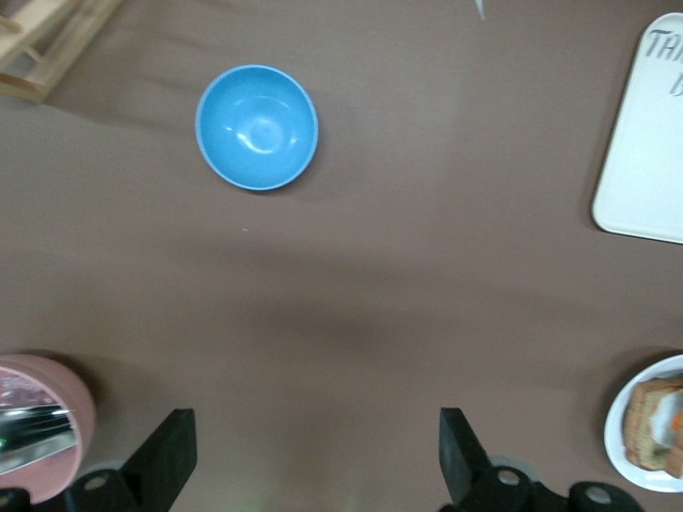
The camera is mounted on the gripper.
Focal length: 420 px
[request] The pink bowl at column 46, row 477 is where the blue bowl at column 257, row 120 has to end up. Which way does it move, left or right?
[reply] left
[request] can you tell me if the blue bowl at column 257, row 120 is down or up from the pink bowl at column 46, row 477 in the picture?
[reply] up
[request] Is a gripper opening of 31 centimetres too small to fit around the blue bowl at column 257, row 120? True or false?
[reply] false
